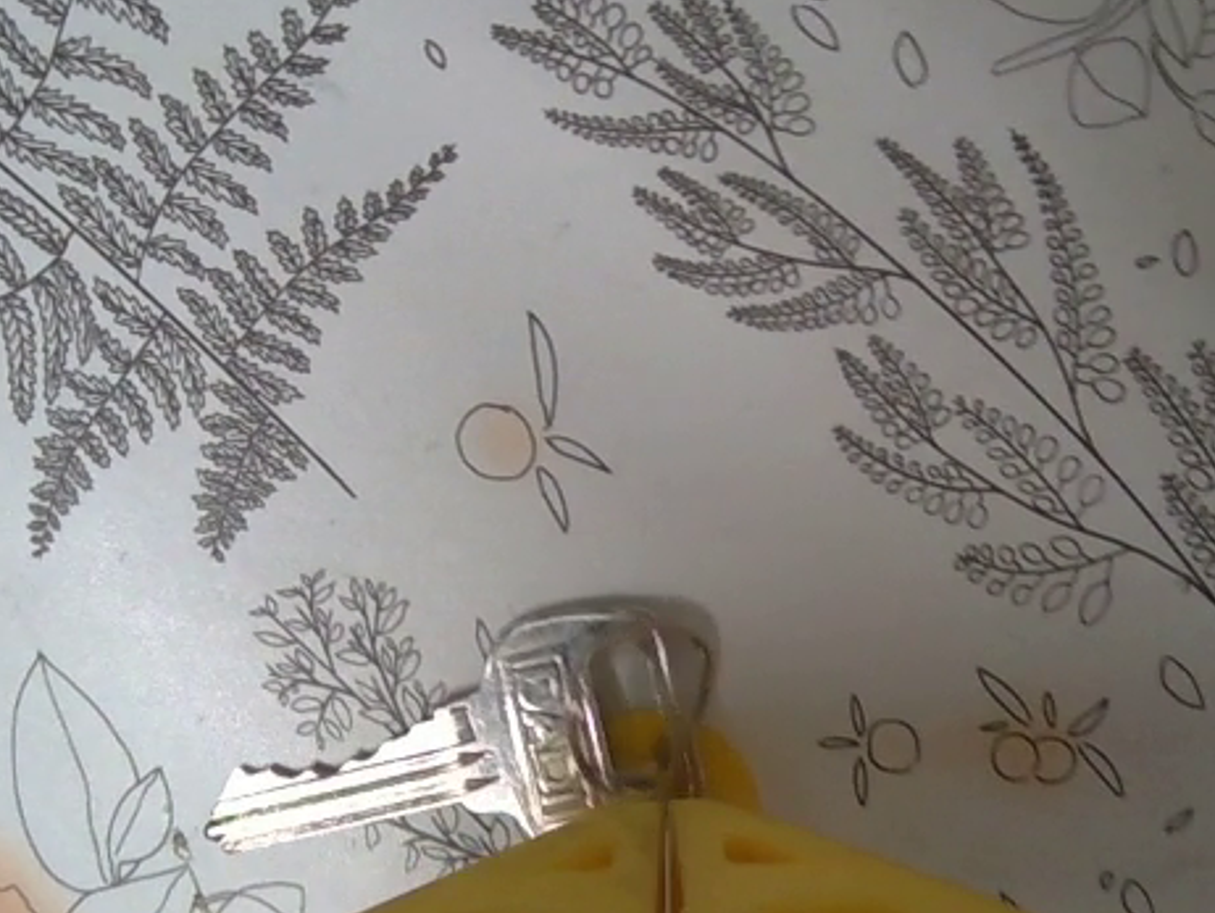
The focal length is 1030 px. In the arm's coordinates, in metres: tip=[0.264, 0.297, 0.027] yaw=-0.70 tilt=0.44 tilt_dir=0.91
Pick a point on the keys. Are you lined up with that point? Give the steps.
Keys: at (424, 772)
Going straight down, the gripper lands at: (668, 803)
Error right in the image ≈ -0.026 m
Error up in the image ≈ 0.003 m
Image right, in the arm's axes = (cos(yaw), sin(yaw)) = (cos(-0.70), sin(-0.70)) = (0.765, -0.644)
Image up, in the arm's axes = (-sin(yaw), cos(yaw)) = (0.644, 0.765)
Move = error right × image right + error up × image up = -0.026 × (0.765, -0.644) + 0.003 × (0.644, 0.765) = (-0.018, 0.019) m
New position = tip + move = (0.264, 0.297) + (-0.018, 0.019) = (0.246, 0.316) m
Distance to move = √((-0.018)² + 0.019²) = 0.026 m
Lined up (within 0.02 m)? 0.026 ≥ 0.02, so no
